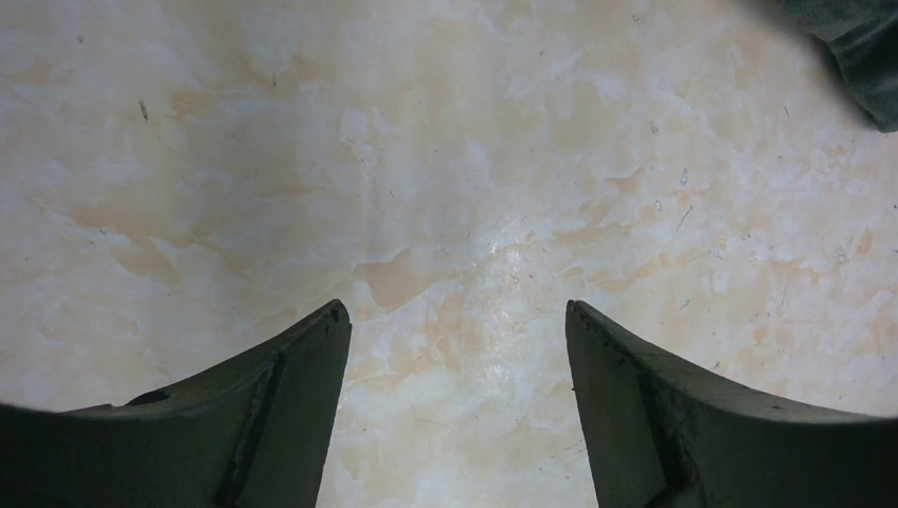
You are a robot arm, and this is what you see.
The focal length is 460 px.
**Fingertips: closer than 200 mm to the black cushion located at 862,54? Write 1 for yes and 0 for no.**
0

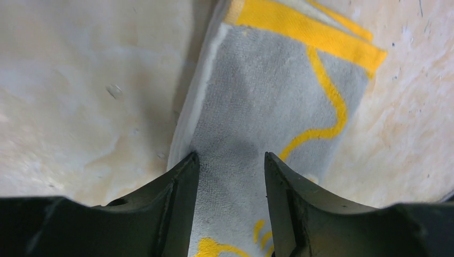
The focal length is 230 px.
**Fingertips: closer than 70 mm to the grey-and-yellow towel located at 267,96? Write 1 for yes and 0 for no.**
1

